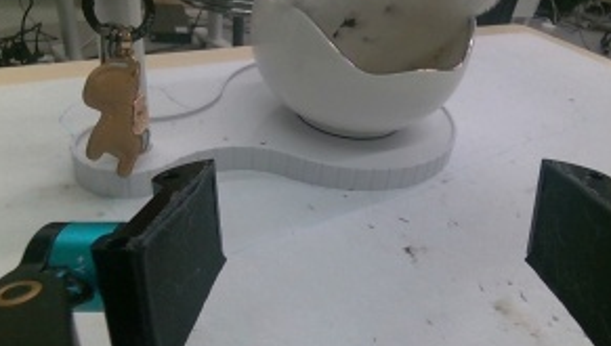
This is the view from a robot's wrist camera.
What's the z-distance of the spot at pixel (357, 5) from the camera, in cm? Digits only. 25.7
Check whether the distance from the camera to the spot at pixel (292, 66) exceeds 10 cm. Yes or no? Yes.
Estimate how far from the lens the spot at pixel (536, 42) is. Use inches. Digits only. 23.9
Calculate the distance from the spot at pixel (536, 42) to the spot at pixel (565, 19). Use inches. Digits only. 140.4
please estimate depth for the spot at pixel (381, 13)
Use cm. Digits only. 26.9
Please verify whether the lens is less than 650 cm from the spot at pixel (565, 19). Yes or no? Yes.
